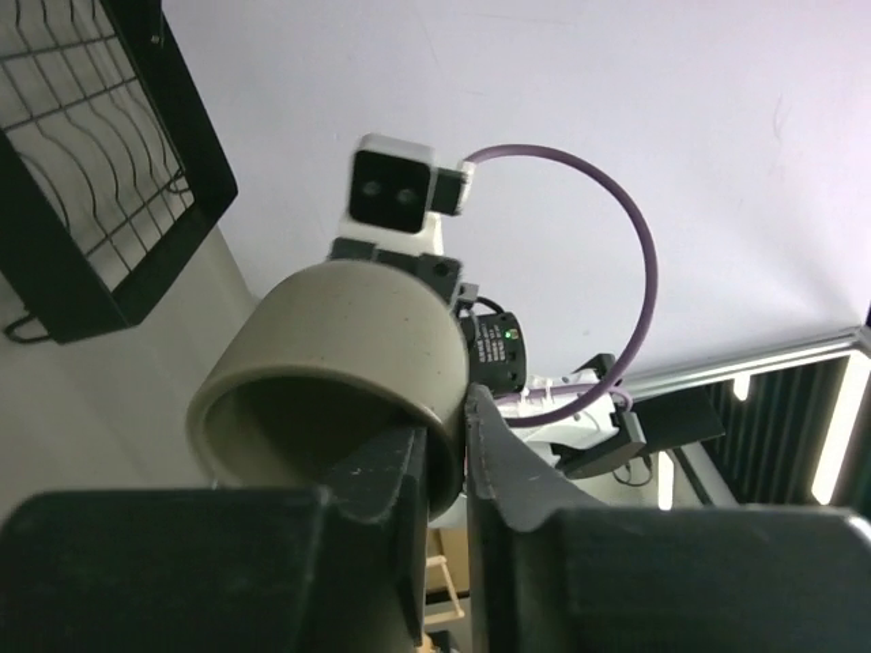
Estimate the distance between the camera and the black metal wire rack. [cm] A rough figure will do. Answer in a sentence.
Relative to the camera, the black metal wire rack sits at a depth of 46 cm.

